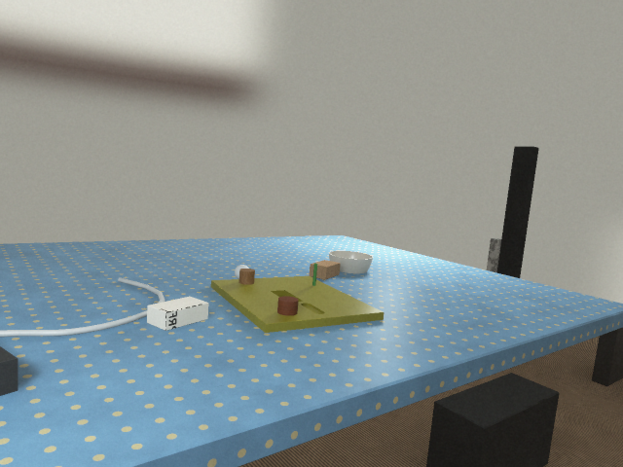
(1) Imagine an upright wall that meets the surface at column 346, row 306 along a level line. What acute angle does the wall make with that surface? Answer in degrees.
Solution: 90°.
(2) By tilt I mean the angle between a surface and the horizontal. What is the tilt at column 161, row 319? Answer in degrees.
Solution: 90°.
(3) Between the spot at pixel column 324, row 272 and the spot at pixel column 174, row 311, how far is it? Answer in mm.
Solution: 344 millimetres.
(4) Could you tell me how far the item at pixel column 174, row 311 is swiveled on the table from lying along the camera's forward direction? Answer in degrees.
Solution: 35°.
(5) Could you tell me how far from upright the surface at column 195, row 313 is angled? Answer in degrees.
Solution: 0°.
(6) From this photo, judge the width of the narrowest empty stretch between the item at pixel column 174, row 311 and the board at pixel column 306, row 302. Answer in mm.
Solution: 48 millimetres.
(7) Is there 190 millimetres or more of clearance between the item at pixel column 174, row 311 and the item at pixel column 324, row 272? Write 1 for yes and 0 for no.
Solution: 1
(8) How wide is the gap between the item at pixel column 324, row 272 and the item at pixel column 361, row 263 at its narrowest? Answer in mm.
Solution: 19 millimetres.
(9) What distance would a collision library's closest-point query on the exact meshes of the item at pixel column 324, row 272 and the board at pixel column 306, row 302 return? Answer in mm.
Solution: 35 millimetres.
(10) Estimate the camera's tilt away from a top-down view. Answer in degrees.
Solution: 82°.
